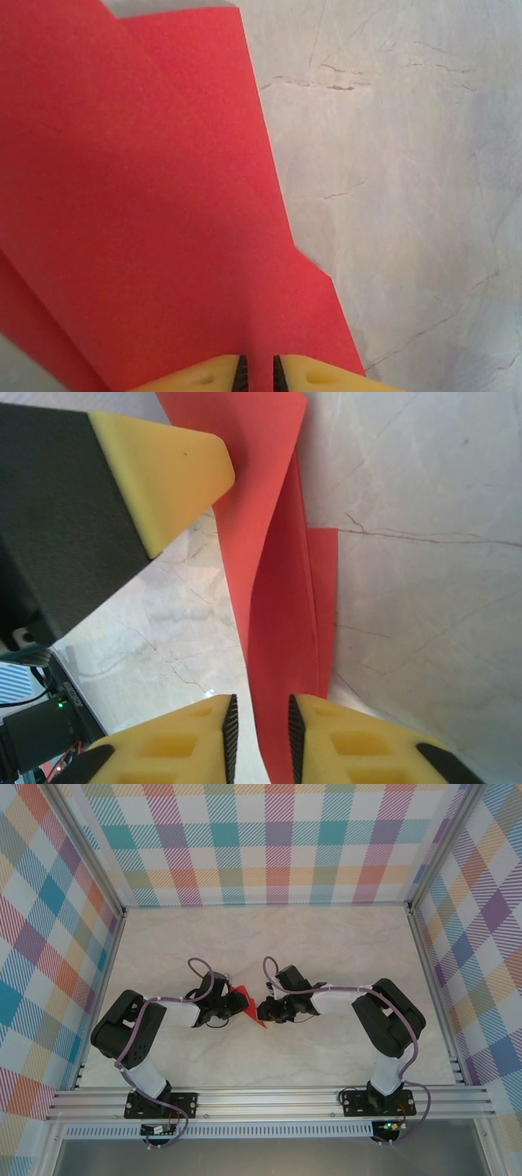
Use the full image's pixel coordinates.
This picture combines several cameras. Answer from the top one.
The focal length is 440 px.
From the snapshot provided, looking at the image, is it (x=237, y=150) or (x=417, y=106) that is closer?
(x=237, y=150)

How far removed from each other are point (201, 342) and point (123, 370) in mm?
17

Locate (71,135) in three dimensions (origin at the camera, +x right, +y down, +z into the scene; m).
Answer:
(-0.030, -0.009, 0.069)

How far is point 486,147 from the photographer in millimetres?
172

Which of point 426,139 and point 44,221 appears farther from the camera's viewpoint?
point 426,139

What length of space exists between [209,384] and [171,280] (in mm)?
21

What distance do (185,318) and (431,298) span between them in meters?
0.098

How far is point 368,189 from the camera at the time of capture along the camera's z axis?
0.123 metres

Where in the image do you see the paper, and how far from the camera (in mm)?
(129, 197), 77 mm

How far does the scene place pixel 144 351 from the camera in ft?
0.267

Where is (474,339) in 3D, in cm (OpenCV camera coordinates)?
(8.7, 5.8, 17.8)

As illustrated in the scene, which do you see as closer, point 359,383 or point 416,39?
point 359,383

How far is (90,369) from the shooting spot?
7.5 cm

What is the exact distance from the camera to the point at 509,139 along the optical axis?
0.188m

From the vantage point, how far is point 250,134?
3.67 inches

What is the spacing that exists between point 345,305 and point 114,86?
0.267ft

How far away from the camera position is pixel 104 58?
0.072m

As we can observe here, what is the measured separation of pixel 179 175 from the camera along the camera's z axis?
83mm
